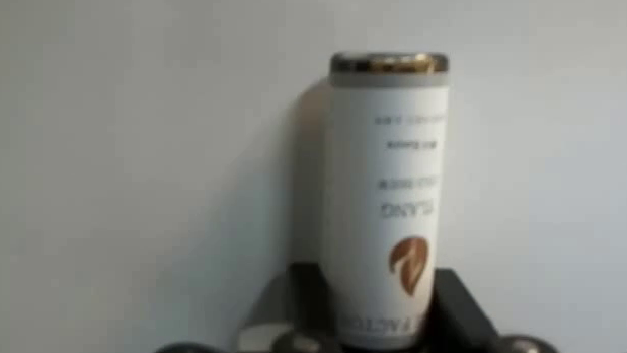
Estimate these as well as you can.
Question: What depth would a depth sensor at the camera report for the small white bottle?
Answer: 14.1 cm

Question: Jaw opening for the small white bottle?
Answer: 2.3 cm

Question: How long is the small white bottle physically?
Answer: 5.9 cm

